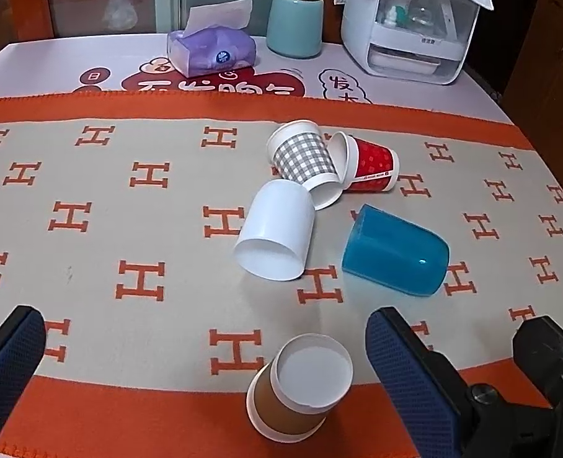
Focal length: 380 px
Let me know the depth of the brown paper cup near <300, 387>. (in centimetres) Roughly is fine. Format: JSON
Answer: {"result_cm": 23}
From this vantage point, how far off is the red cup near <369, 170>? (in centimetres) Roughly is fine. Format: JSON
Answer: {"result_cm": 44}
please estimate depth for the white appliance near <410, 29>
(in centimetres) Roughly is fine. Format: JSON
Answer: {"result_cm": 63}
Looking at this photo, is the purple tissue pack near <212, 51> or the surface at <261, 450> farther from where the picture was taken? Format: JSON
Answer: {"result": "purple tissue pack near <212, 51>"}
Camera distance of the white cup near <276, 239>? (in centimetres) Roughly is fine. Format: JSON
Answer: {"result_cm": 33}
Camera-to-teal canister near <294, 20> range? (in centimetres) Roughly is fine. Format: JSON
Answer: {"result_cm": 65}
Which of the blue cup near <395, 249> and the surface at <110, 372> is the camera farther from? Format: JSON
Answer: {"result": "blue cup near <395, 249>"}
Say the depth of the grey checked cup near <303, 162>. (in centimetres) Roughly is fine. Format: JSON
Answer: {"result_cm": 41}
